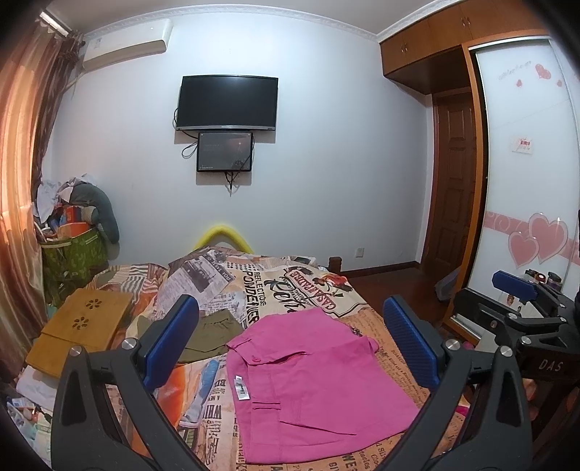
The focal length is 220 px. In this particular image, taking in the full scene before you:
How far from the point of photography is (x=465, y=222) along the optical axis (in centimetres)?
164.7

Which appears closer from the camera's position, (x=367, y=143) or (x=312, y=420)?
(x=312, y=420)

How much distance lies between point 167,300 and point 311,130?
157.0cm

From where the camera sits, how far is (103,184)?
1268 millimetres

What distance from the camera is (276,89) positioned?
1.424 m

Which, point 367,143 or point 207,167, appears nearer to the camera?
point 207,167

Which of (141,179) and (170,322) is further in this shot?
(141,179)

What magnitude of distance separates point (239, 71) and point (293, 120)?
0.604 meters

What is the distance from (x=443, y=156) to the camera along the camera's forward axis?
1.848m

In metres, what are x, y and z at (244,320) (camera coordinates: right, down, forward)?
(-0.144, 0.269, 0.642)

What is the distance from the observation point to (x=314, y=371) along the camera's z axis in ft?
1.238

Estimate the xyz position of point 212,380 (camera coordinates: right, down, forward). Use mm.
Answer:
(-161, 302, 362)

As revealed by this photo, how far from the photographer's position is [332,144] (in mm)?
1734

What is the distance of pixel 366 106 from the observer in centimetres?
172.5

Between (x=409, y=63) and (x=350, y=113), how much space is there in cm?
77.5

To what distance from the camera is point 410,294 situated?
1.795 meters

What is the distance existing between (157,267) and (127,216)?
2.538 feet

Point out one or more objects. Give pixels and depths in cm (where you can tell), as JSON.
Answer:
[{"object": "wooden lap tray", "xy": [79, 330]}, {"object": "newspaper-print bedspread", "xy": [275, 286], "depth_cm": 82.1}, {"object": "olive green garment", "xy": [210, 333], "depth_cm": 56.8}]
